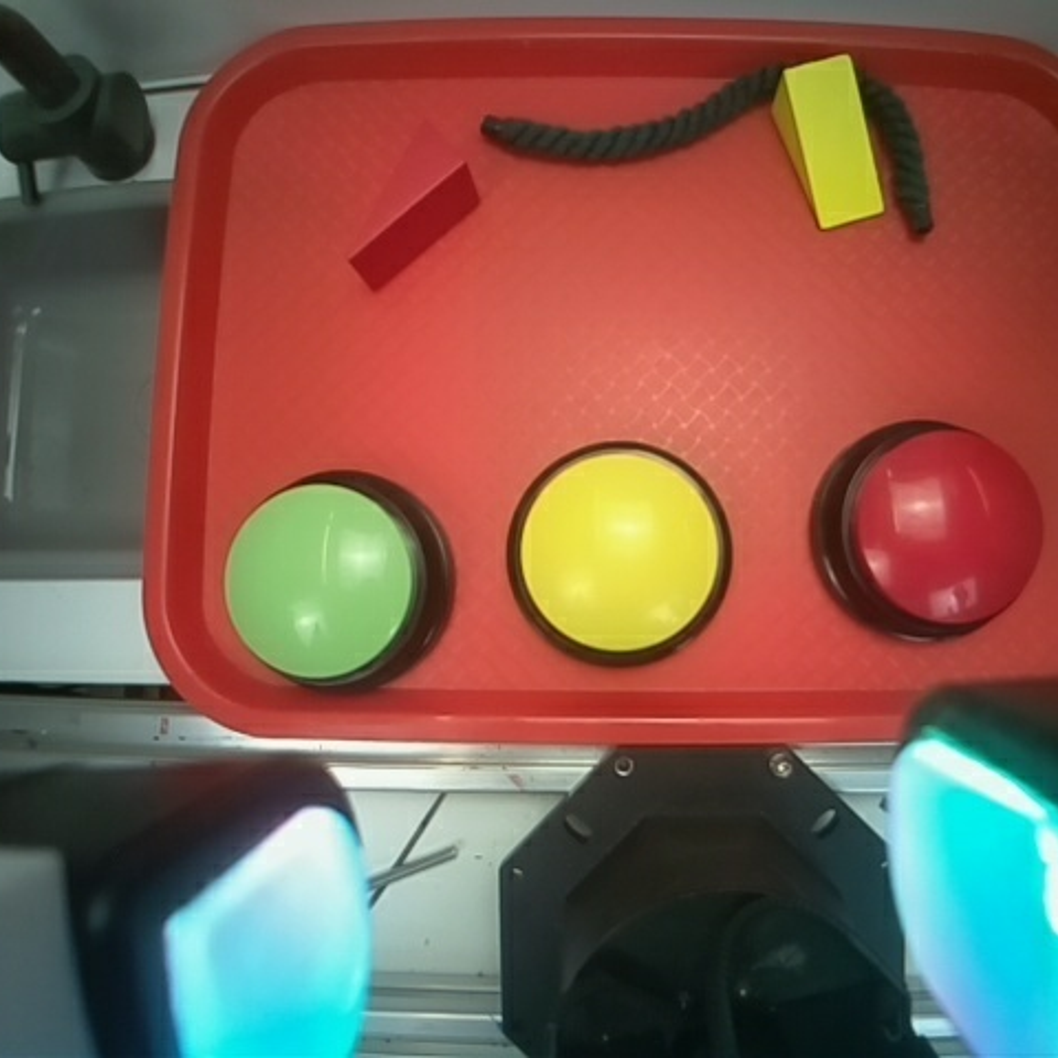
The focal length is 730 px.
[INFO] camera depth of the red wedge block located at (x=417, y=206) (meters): 0.278
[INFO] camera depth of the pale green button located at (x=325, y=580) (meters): 0.259
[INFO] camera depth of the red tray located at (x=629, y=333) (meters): 0.302
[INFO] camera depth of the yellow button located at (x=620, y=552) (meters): 0.262
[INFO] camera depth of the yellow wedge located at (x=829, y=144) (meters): 0.293
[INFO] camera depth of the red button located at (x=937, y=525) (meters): 0.268
